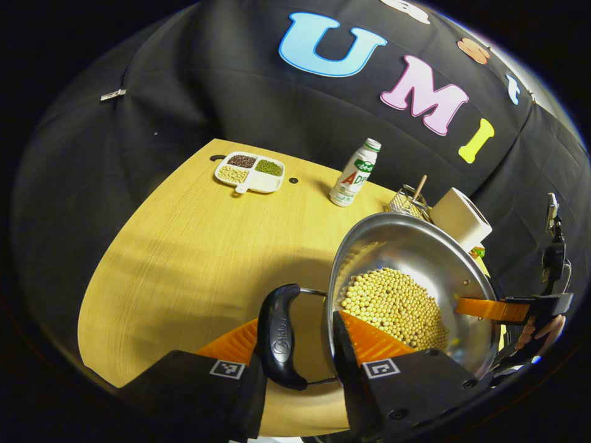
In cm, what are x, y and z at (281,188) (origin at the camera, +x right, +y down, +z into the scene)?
(-3.5, -9.3, 48.1)

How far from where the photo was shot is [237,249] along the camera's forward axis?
31.4 cm

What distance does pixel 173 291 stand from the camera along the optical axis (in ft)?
0.730

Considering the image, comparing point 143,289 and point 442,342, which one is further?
point 143,289

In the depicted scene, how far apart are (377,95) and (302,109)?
276mm

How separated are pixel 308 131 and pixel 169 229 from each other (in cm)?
55.8

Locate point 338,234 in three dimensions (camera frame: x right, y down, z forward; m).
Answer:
(0.094, 0.032, 0.418)

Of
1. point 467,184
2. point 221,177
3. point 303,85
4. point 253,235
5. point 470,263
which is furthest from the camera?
point 467,184

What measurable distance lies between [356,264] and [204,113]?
2.165ft

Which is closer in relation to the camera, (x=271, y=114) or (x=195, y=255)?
(x=195, y=255)

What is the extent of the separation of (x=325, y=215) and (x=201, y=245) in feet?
0.929

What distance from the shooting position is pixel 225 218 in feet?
1.165

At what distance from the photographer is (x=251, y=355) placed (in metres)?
0.081

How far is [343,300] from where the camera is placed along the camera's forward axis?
19.2cm

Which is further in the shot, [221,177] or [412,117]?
[412,117]

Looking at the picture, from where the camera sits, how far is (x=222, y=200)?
0.388 meters

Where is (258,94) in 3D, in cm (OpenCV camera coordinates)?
(-12.0, -45.7, 49.6)

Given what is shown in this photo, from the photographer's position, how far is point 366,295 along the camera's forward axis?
20.4cm

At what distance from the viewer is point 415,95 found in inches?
18.70

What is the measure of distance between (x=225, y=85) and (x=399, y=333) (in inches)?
30.46

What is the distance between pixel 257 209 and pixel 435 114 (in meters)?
0.777

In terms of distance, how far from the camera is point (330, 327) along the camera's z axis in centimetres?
10.6

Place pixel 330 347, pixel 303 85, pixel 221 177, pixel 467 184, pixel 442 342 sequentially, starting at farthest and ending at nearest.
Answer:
1. pixel 467 184
2. pixel 303 85
3. pixel 221 177
4. pixel 442 342
5. pixel 330 347
